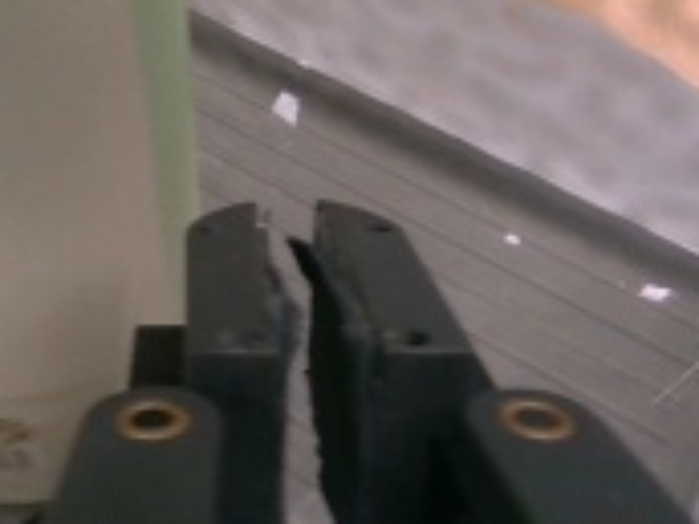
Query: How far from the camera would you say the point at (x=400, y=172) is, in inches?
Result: Looks like 9.3 inches.
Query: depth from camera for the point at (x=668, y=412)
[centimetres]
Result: About 21.1 centimetres from the camera.
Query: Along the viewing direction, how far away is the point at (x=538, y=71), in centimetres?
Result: 21.1 centimetres, roughly.
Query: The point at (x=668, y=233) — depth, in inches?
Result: It's about 9.1 inches away.
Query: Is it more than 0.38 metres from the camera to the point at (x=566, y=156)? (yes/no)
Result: no
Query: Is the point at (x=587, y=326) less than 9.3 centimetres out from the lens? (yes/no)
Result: no
